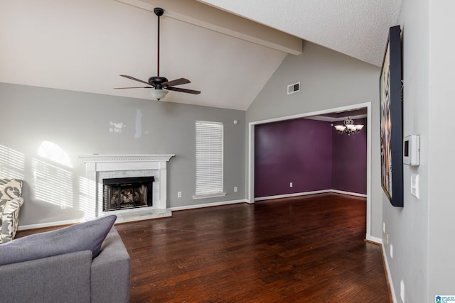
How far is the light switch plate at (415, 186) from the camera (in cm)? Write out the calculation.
Edges: (416, 174), (416, 198)
Physical size ~ 13.0 cm
Size in the image = 198 - 174 = 24 px
Focal length ~ 250 px
Depth = focal length * physical size / size in the image = 250 * 13.0 / 24 = 135.4 cm
